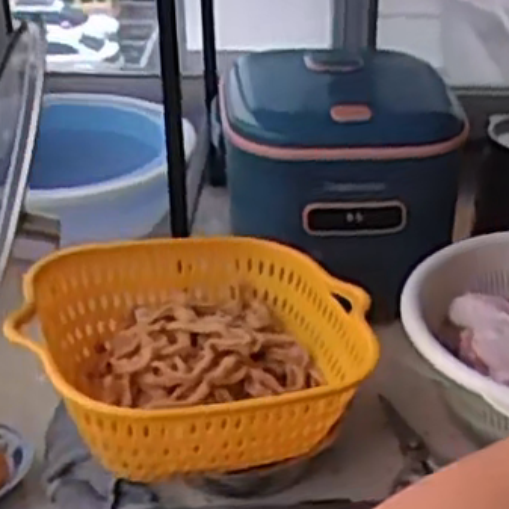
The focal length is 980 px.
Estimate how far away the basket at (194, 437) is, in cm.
72.5
